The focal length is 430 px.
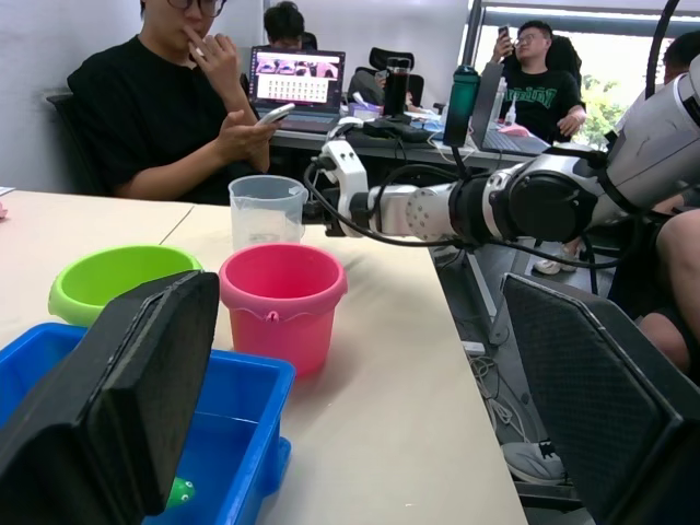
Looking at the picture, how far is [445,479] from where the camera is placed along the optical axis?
31.8 centimetres

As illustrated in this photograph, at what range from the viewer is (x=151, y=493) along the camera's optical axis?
0.07m

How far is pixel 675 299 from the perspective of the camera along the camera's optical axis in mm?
716

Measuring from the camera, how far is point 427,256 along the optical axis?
0.61 meters

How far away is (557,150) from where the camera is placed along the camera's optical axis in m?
0.39

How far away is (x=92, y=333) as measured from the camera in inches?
2.56

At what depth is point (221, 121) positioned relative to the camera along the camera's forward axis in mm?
1052

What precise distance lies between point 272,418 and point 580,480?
0.20 m

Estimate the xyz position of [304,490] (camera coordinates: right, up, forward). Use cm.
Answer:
(-2.9, -15.8, 29.9)

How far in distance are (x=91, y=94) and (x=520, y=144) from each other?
1140 mm

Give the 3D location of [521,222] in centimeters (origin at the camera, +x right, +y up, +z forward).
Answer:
(16.1, 3.9, 39.3)

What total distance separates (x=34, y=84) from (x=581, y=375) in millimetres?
1132

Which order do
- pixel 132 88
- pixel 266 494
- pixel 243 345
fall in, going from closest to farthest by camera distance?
pixel 266 494 < pixel 243 345 < pixel 132 88

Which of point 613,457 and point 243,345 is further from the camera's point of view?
point 243,345

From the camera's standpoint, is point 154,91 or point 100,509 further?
point 154,91

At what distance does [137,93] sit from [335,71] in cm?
68.8

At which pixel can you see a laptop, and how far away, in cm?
(293, 80), 143.8 cm

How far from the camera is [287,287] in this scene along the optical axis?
1.455 feet
